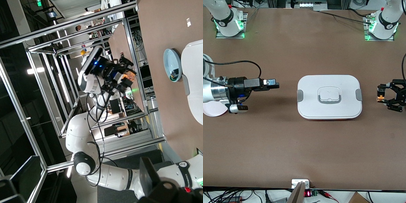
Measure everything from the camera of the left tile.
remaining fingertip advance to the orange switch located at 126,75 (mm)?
424 millimeters

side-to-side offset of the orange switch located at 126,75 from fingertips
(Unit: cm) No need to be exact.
Right by 10 centimeters

